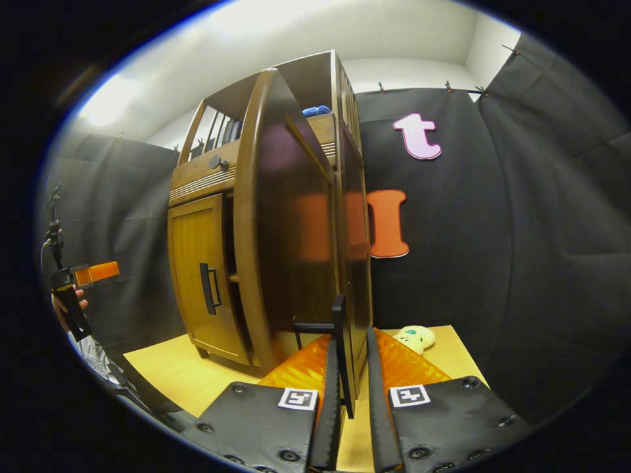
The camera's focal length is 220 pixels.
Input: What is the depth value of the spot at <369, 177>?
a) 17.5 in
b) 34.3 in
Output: b
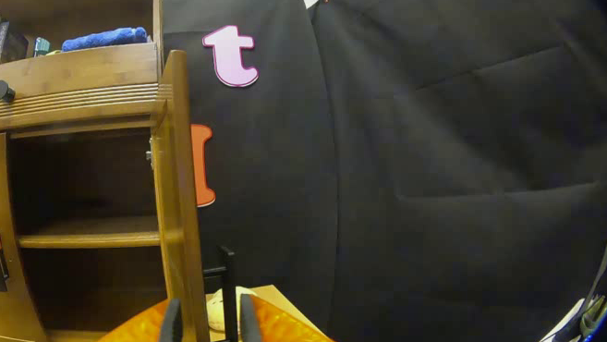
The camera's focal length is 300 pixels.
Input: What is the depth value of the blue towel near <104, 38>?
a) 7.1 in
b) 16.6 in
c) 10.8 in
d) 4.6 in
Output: b
